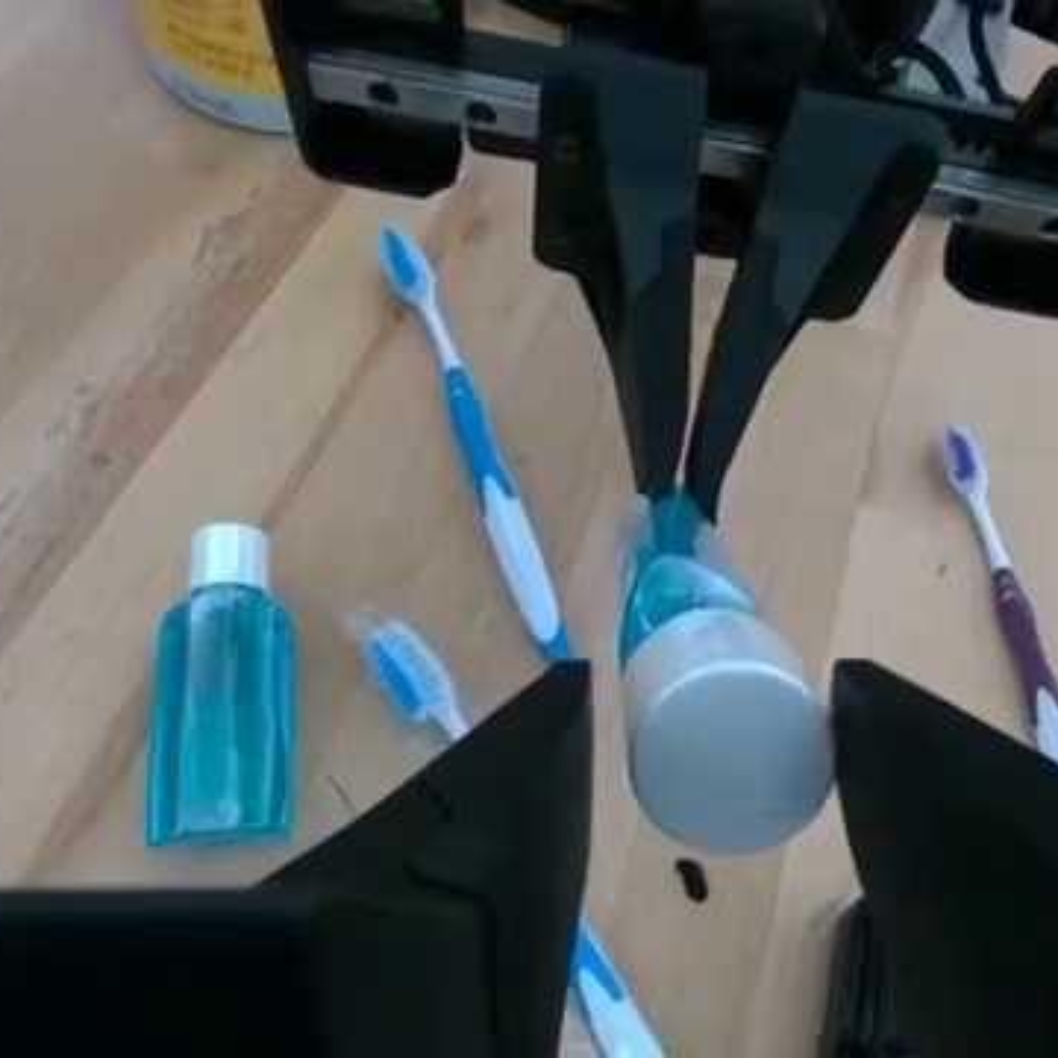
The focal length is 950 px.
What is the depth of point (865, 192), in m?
0.169
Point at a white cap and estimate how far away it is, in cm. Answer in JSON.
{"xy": [224, 545], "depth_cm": 27.8}
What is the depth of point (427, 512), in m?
0.320
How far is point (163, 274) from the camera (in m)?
0.342
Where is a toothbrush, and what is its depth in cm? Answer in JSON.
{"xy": [409, 268], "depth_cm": 35.1}
